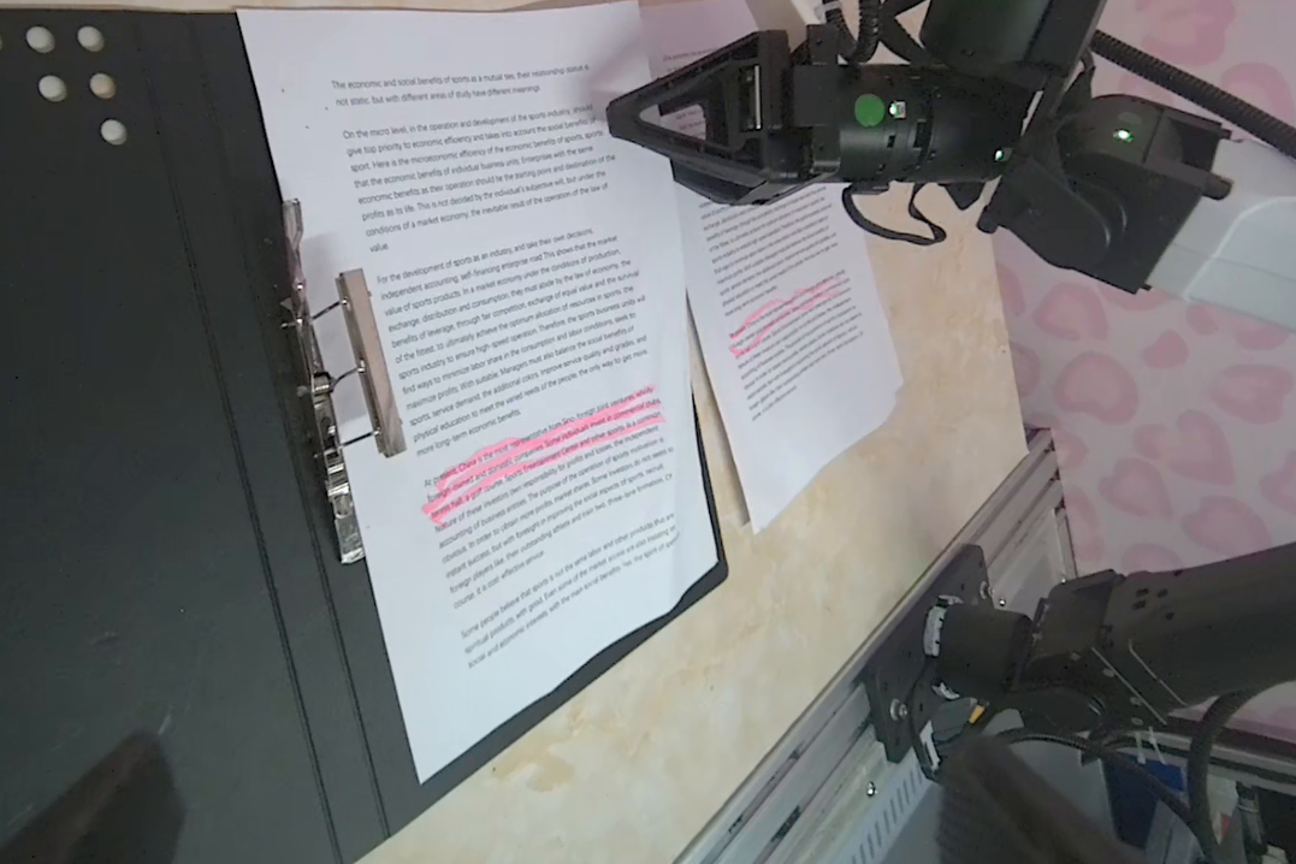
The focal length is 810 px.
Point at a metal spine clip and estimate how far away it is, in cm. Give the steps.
Pixel: (372, 368)
Edge pixels: (299, 387), (387, 367)
Span in pixels = √((387 − 299)² + (387 − 367)²) = 90 px
True span ≈ 3.5 cm
Distance from the camera = focal length × true span / span in pixels = 810 × 3.5 / 90 = 31.5 cm
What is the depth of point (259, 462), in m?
0.30
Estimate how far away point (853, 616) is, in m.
0.57
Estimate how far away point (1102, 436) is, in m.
0.81
